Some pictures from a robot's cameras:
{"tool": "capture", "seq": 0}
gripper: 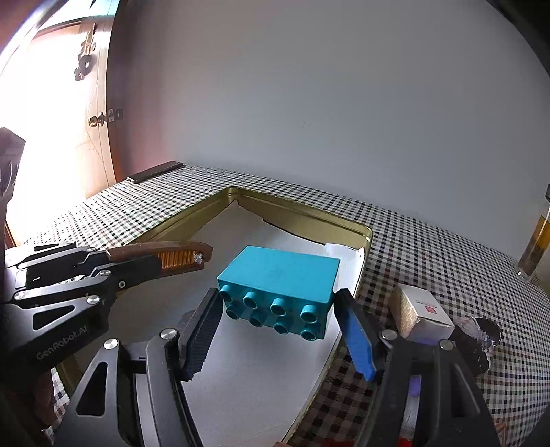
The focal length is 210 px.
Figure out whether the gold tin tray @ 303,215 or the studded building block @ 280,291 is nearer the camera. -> studded building block
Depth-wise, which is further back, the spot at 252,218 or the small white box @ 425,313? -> spot at 252,218
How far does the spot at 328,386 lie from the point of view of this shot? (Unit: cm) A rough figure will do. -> 12
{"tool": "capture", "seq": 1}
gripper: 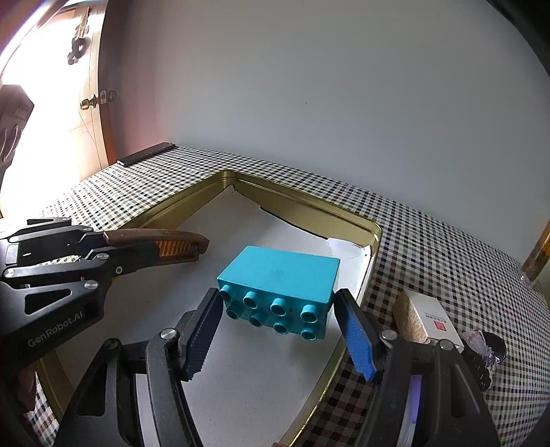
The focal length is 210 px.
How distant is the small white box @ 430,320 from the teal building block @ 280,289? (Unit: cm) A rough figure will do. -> 12
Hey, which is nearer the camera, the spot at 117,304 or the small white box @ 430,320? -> small white box @ 430,320
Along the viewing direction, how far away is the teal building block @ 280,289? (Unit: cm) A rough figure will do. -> 10
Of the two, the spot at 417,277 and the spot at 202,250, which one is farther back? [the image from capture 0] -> spot at 417,277
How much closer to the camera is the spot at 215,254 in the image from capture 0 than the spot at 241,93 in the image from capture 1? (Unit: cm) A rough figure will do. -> 15
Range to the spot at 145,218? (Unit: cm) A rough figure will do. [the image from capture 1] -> 17
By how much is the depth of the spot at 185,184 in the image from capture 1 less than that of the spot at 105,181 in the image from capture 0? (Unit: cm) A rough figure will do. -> 40
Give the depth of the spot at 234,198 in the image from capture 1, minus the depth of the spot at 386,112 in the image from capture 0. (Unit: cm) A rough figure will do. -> -4
